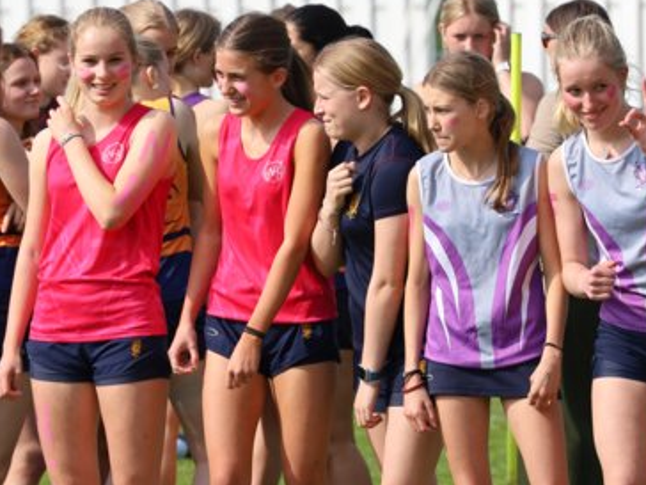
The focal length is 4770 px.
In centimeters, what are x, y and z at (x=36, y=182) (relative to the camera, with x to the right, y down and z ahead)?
(-85, -18, 1414)

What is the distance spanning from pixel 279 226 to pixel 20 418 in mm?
1230

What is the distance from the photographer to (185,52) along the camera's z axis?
17341mm

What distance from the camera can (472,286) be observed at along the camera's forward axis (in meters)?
13.9

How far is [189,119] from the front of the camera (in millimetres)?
15194

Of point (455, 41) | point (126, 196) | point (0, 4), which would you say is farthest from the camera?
point (0, 4)

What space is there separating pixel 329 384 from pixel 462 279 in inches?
26.5

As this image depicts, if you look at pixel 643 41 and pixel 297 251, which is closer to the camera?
pixel 297 251

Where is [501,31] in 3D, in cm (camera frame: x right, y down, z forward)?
(71, -84, 1901)

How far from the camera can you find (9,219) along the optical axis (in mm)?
14882

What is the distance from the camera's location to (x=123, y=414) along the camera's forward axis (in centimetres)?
1381

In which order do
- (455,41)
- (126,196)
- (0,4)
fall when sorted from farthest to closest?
(0,4), (455,41), (126,196)

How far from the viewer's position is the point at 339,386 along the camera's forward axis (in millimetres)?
16158

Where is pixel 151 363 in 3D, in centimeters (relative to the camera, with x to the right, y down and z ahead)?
(-50, 35, 1386)

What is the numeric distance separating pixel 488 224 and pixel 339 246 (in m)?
0.79

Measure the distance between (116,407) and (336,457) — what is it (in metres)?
2.37

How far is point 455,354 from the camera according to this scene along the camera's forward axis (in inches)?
549

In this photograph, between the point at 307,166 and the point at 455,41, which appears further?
the point at 455,41

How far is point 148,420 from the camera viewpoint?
13853 millimetres

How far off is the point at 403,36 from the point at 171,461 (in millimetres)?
27716

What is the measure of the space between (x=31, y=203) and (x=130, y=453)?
86 centimetres

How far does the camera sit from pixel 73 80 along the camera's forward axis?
47.3 ft
